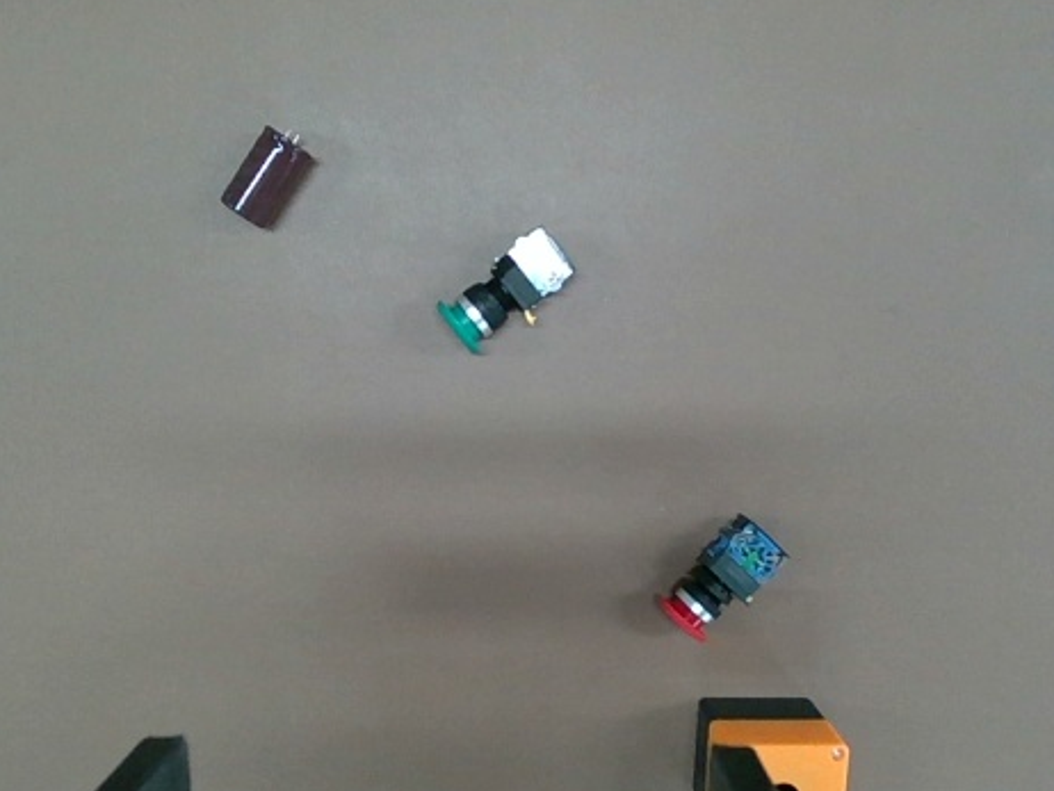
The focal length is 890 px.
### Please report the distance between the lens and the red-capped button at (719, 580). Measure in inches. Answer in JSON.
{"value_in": 21}

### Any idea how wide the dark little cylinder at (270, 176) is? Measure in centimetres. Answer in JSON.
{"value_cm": 3}

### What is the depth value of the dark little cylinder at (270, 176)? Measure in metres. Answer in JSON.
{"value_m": 0.49}

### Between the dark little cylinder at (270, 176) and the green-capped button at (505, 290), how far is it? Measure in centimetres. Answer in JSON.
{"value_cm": 15}

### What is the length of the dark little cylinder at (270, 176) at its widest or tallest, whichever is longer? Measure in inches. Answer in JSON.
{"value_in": 2}

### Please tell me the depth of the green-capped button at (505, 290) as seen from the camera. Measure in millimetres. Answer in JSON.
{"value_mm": 508}

